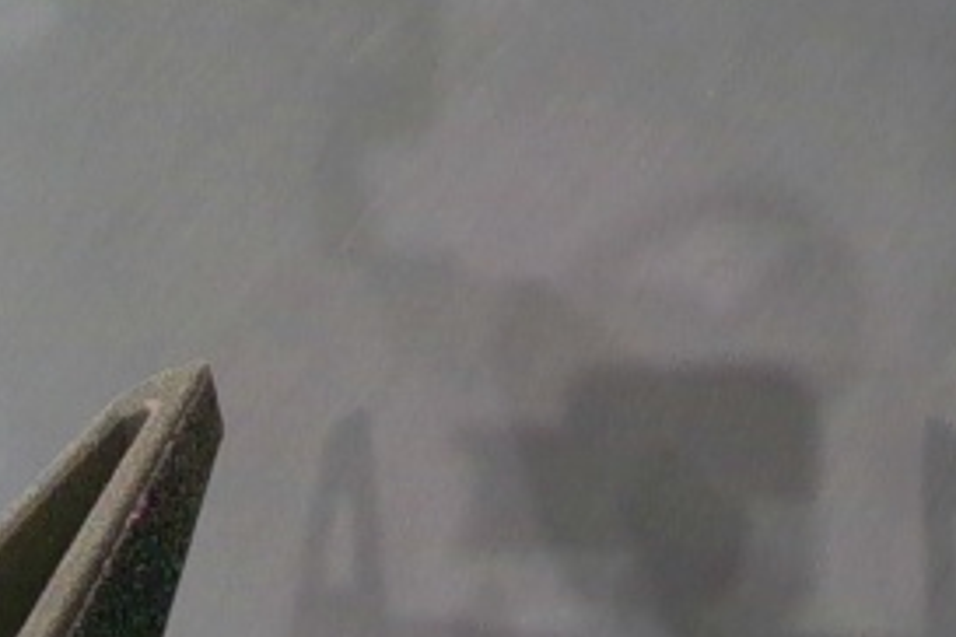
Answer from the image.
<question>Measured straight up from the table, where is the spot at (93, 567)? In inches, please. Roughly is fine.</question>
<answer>It's 4 inches up.</answer>
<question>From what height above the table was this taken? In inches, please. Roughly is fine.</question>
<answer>The camera is at 8 inches.</answer>
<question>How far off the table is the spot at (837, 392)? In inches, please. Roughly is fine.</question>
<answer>Its height is 0 inches.</answer>
